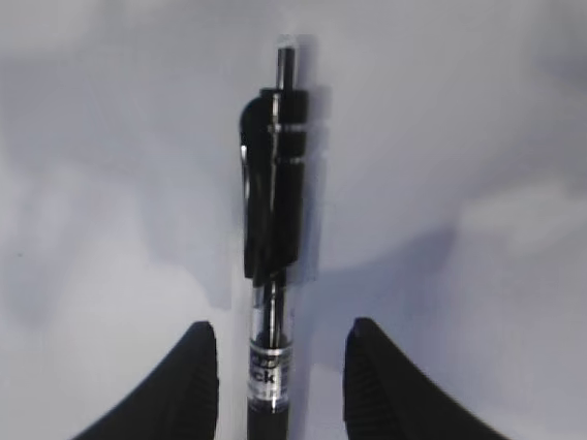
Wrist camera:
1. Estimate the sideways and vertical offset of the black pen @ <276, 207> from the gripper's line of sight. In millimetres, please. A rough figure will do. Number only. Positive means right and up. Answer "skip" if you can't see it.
+0, +27
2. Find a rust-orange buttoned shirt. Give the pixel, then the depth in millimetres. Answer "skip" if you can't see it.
skip
